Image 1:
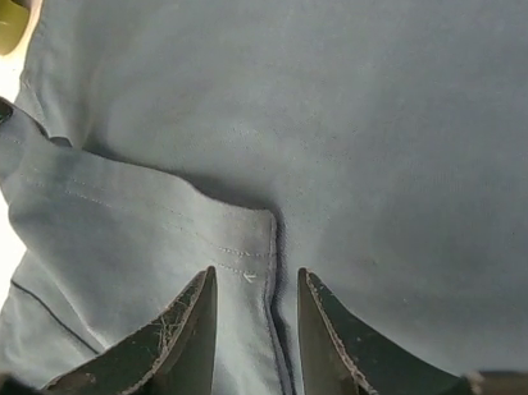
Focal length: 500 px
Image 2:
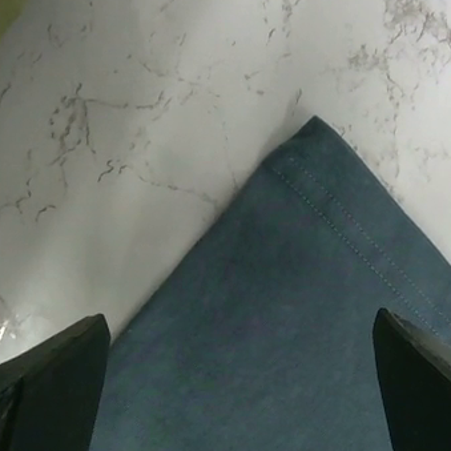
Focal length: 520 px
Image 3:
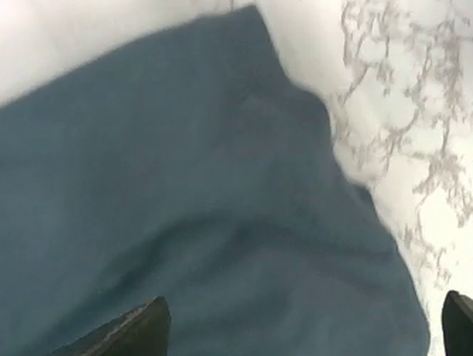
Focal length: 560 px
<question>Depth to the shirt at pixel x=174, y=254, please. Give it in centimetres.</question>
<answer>22.3</answer>
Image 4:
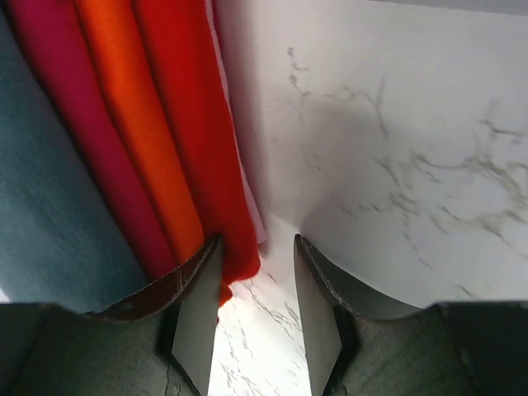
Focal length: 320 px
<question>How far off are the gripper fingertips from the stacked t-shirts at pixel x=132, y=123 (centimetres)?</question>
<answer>7.4</answer>
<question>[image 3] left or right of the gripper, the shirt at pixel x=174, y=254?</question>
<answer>left</answer>
